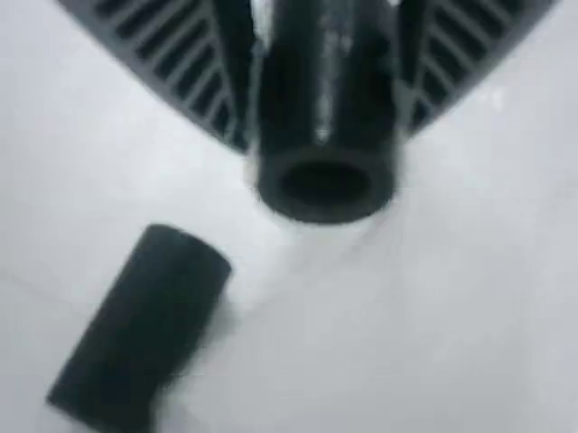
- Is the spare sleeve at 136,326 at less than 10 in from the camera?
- yes
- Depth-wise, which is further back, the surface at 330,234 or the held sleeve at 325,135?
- the surface at 330,234
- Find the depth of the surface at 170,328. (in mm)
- 172 mm
